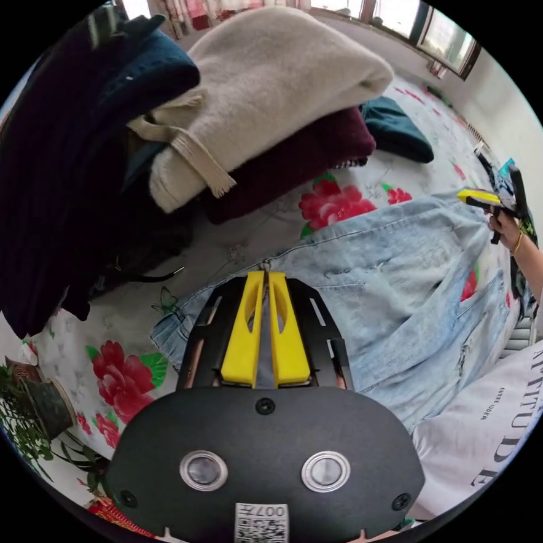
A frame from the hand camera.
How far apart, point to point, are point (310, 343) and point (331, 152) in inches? 6.9 in
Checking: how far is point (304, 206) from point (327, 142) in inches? ~4.3 in
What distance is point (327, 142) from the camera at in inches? That's 5.5 in.
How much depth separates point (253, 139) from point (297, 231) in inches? Something like 4.9 in.
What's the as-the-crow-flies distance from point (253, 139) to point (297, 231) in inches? Roughly 5.6 in.
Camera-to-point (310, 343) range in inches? Looks like 2.9 in.
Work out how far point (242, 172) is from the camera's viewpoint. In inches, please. Maybe 6.3 in.
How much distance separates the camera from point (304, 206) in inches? It's about 9.6 in away.
